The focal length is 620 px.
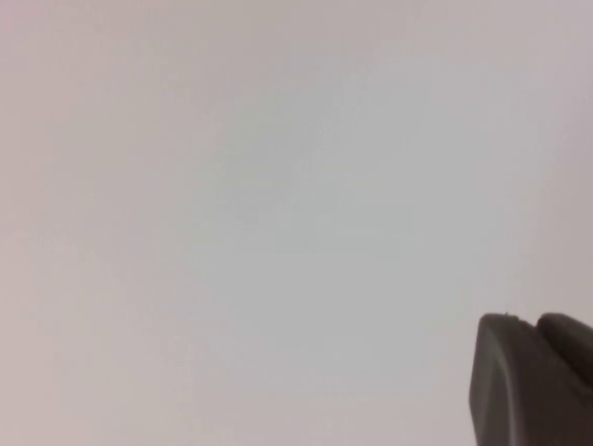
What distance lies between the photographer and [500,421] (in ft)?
0.323

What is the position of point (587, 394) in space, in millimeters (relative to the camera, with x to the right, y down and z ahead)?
(38, 22, 82)

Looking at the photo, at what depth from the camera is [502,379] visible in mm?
96

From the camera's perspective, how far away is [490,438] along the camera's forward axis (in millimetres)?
103

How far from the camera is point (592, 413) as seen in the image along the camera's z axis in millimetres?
75

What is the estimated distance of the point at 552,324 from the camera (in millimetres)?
106

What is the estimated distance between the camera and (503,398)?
0.096 m

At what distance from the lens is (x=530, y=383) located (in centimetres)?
8.3

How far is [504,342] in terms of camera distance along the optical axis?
0.098m

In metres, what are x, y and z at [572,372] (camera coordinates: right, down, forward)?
(0.040, 0.021, 0.090)

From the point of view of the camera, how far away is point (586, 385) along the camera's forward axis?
0.284 feet
